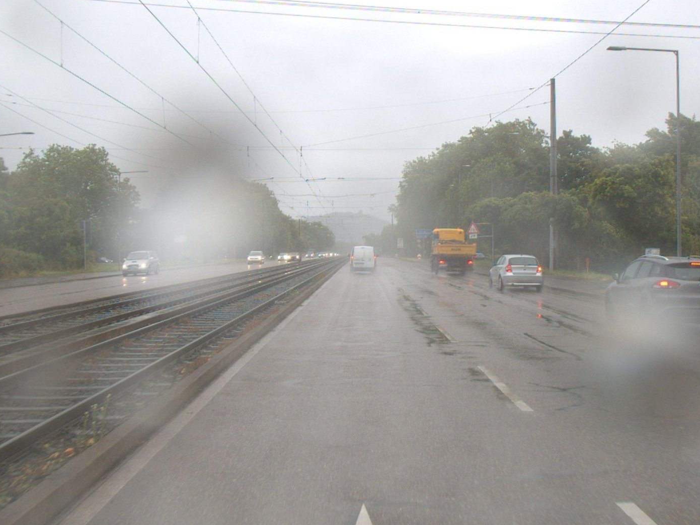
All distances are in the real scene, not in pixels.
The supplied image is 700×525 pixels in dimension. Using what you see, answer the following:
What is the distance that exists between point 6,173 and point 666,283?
45.7 m

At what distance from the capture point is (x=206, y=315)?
21.4 metres

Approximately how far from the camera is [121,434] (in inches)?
256

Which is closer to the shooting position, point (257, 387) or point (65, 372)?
point (257, 387)

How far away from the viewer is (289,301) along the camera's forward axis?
76.7 ft

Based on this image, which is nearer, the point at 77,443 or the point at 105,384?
the point at 77,443

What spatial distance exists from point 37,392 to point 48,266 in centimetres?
5428

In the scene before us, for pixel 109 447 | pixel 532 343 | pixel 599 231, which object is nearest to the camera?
pixel 109 447

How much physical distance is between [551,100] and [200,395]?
44.5m

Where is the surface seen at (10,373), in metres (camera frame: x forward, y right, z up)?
(11.36, -4.65, -1.44)

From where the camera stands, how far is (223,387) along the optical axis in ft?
30.3

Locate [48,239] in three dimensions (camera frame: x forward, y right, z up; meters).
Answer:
(60.77, -22.22, 1.61)

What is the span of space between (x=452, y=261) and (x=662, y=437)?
151 feet

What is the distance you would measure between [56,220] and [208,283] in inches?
954

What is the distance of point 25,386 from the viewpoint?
33.1ft

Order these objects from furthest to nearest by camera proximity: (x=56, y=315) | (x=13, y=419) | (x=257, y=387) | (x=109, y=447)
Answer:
1. (x=56, y=315)
2. (x=257, y=387)
3. (x=13, y=419)
4. (x=109, y=447)

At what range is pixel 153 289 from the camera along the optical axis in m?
32.4

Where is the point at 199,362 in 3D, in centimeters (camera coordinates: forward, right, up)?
(1193, -218, -138)

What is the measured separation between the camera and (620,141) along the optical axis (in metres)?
45.1

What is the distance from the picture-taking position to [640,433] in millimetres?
6903

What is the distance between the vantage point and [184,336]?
55.1ft

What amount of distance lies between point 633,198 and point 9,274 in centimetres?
3569

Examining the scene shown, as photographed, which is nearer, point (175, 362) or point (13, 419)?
point (13, 419)
